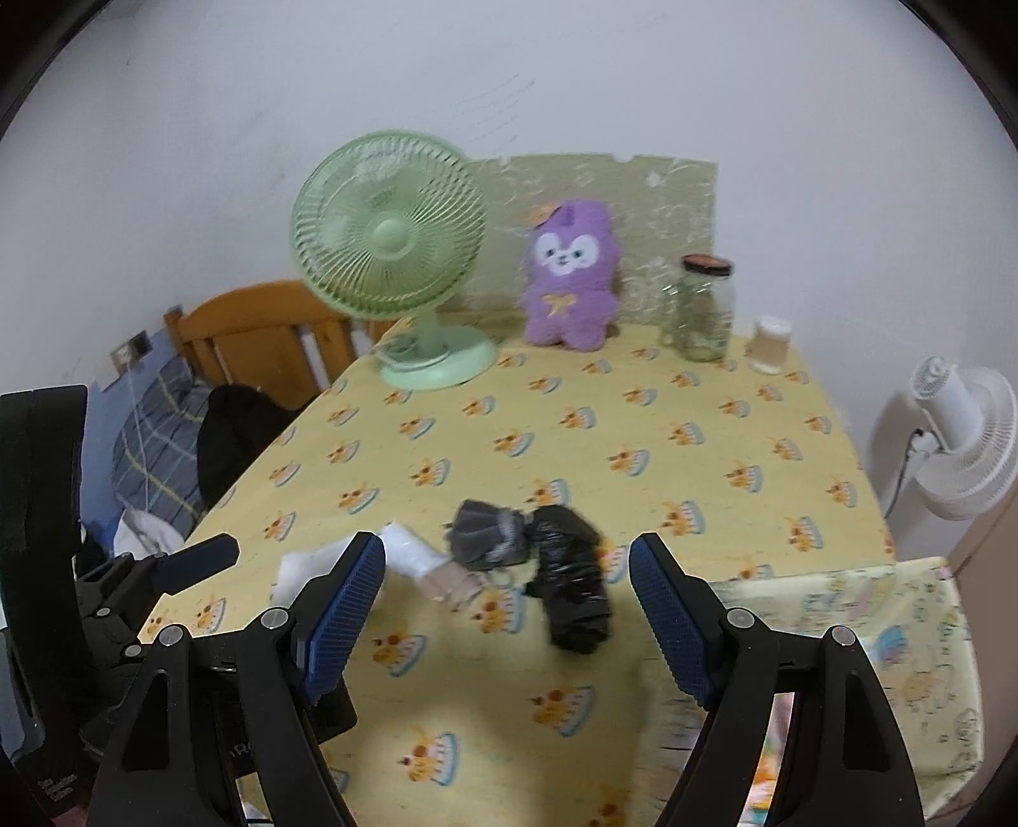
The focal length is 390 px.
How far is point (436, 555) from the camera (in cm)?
28.1
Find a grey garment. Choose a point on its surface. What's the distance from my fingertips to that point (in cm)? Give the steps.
Where the fingertips would meet: pixel (509, 544), depth ≈ 12.9 cm
Grey garment: pixel (485, 535), depth ≈ 26.5 cm
Ahead = object depth - fingertip depth = 26.5 - 12.9 = 13.6 cm
Right of the fingertips ≈ -1.5 cm
Down from the fingertips ≈ 3.2 cm
Straight-line distance = √(ahead² + right² + down²) = √(13.6² + (-1.5)² + 3.2²) = 14.1 cm
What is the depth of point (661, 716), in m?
0.176
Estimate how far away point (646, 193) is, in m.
0.467
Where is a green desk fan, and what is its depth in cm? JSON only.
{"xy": [387, 225], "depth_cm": 33.0}
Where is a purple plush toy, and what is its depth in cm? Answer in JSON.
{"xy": [571, 303], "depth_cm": 50.4}
